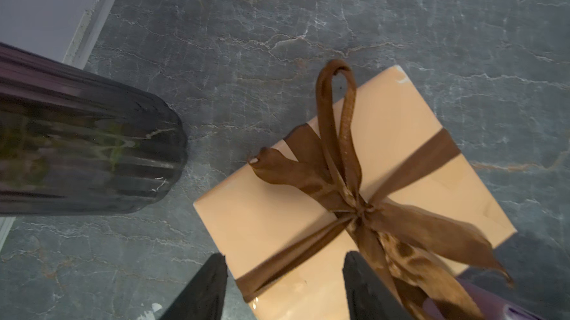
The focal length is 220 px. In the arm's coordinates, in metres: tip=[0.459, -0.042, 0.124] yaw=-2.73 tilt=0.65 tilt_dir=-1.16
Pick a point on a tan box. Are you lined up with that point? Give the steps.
Tan box: pixel (263, 220)
Where the gripper would land if lowered straight down: (280, 240)
Error right in the image ≈ -0.012 m
Error up in the image ≈ 0.012 m
Image right, in the arm's axes = (cos(yaw), sin(yaw)) = (cos(-2.73), sin(-2.73)) = (-0.916, -0.400)
Image up, in the arm's axes = (-sin(yaw), cos(yaw)) = (0.400, -0.916)
Move = error right × image right + error up × image up = -0.012 × (-0.916, -0.400) + 0.012 × (0.400, -0.916) = (0.016, -0.006) m
New position = tip + move = (0.459, -0.042) + (0.016, -0.006) = (0.475, -0.048) m
Distance to move = √(0.016² + (-0.006)²) = 0.017 m
Lined up (within 0.02 m)? 0.017 < 0.02, so yes
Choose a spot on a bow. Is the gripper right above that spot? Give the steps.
Bow: pixel (353, 210)
Where the gripper would land if lowered straight down: (280, 240)
Error right in the image ≈ 0.045 m
Error up in the image ≈ 0.018 m
Image right, in the arm's axes = (cos(yaw), sin(yaw)) = (cos(-2.73), sin(-2.73)) = (-0.916, -0.400)
Image up, in the arm's axes = (-sin(yaw), cos(yaw)) = (0.400, -0.916)
Move = error right × image right + error up × image up = 0.045 × (-0.916, -0.400) + 0.018 × (0.400, -0.916) = (-0.034, -0.034) m
New position = tip + move = (0.459, -0.042) + (-0.034, -0.034) = (0.425, -0.076) m
Distance to move = √((-0.034)² + (-0.034)²) = 0.048 m
Lined up (within 0.02 m)? 0.048 ≥ 0.02, so no
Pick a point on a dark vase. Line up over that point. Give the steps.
Dark vase: pixel (70, 154)
Where the gripper would land if lowered straight down: (280, 240)
Error right in the image ≈ -0.114 m
Error up in the image ≈ 0.049 m
Image right, in the arm's axes = (cos(yaw), sin(yaw)) = (cos(-2.73), sin(-2.73)) = (-0.916, -0.400)
Image up, in the arm's axes = (-sin(yaw), cos(yaw)) = (0.400, -0.916)
Move = error right × image right + error up × image up = -0.114 × (-0.916, -0.400) + 0.049 × (0.400, -0.916) = (0.124, 0.001) m
New position = tip + move = (0.459, -0.042) + (0.124, 0.001) = (0.583, -0.041) m
Distance to move = √(0.124² + 0.001²) = 0.124 m
Lined up to begin with (within 0.02 m)? 0.124 ≥ 0.02, so no
